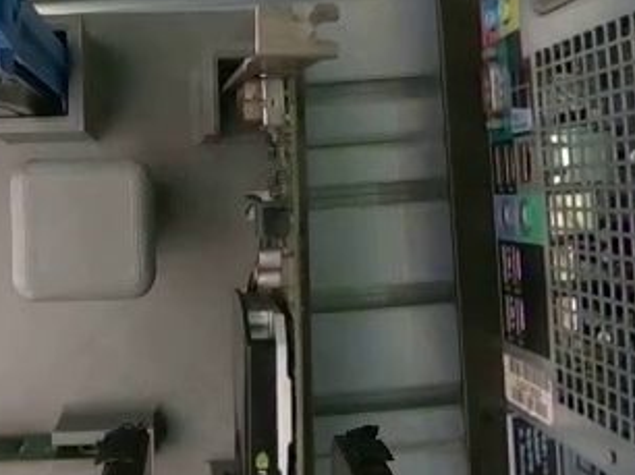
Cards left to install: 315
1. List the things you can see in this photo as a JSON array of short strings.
["circuit board card seen edge-on", "metal bracket on the card", "computer case with slot covers", "metal mesh panel", "colourful port panel", "barcode label", "grey rounded square block", "blue object in a grey holder", "green board in a grey holder", "dark gripper tips"]
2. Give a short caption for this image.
Circuit card beside a computer case
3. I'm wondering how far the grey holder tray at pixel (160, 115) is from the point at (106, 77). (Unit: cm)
Approximately 2.4 cm
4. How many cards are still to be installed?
There are 315 cards left to install.
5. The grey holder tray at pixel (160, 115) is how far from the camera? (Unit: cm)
Approximately 29.9 cm
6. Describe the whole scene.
A circuit board card is seen edge-on beside an open computer case with metal slot covers, a mesh panel and a strip of colourful port markings. To the left is a grey surface with a rounded square block, a blue object in a grey holder and part of a green board. Two dark gripper tips show at the bottom edge.
